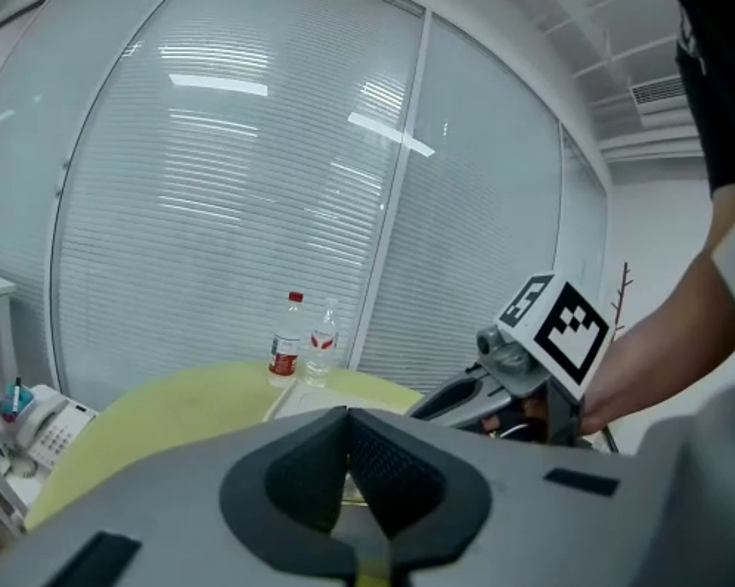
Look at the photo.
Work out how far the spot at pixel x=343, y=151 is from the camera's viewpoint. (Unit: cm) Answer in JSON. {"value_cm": 64.8}
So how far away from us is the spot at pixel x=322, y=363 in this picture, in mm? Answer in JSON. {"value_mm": 537}
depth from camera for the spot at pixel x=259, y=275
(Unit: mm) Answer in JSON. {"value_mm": 617}
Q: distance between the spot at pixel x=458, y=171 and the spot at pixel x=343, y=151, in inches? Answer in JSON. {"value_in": 18.7}
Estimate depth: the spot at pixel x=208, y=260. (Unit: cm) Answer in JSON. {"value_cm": 55.5}
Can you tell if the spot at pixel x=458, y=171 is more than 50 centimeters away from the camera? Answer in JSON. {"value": true}
